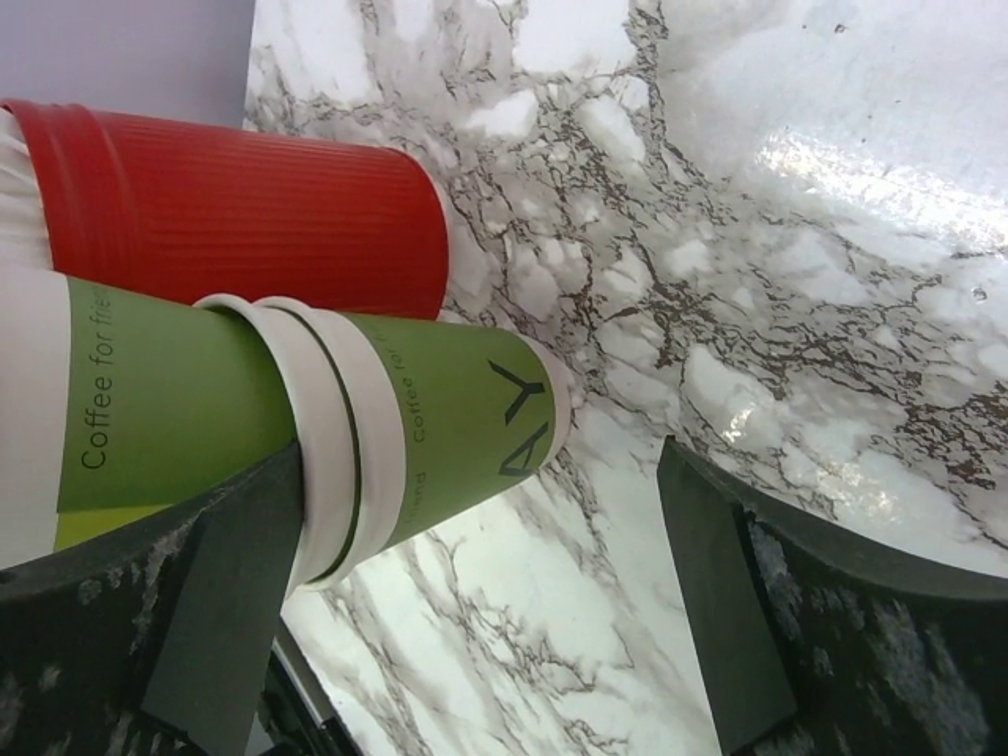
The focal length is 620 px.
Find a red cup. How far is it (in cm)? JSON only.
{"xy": [163, 208], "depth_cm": 20.5}
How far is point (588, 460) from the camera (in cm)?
24.7
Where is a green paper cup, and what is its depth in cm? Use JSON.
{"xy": [142, 400], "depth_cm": 12.8}
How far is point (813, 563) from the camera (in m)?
0.08
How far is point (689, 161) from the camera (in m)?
0.20
